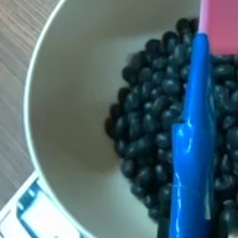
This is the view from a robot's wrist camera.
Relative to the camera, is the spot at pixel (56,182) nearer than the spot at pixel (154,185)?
Yes
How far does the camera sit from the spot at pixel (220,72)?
Roughly 23.6 cm
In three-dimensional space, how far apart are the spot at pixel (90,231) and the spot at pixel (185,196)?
Roughly 11.1 cm
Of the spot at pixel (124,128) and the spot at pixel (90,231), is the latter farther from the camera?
No
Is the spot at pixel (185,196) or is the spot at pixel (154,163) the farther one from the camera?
The spot at pixel (154,163)
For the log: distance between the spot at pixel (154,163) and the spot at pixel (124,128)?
Roughly 2.6 cm
